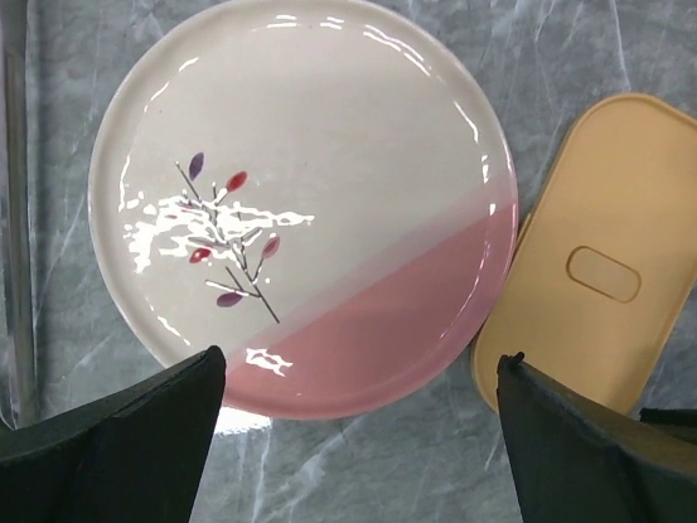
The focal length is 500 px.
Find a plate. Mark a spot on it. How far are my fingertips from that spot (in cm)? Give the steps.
Where the fingertips would meet: at (359, 364), depth ≈ 14.9 cm
Plate: at (303, 198), depth ≈ 24.9 cm
Forward = object depth − fingertip depth = 24.9 − 14.9 = 10.0 cm
Right of the fingertips ≈ -3.2 cm
Down from the fingertips ≈ -7.2 cm
Distance = √(forward² + right² + down²) = √(10.0² + (-3.2)² + (-7.2)²) = 12.7 cm
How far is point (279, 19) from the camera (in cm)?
23.5
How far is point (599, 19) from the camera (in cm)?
26.1
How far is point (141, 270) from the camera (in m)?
0.244
